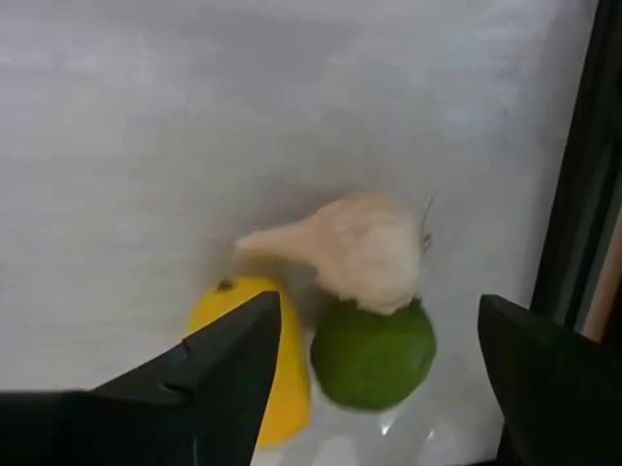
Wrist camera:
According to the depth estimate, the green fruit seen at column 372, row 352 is 15.8 cm from the camera.
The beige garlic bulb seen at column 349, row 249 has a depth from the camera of 14.7 cm.
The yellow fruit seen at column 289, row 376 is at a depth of 15.4 cm.
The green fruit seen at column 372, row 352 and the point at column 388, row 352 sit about 0.6 cm from each other.
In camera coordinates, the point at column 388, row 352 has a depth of 15.8 cm.
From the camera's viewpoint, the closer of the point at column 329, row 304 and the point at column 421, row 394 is the point at column 329, row 304.
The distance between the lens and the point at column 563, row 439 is 7.0 cm.
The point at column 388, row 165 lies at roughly 17.4 cm from the camera.
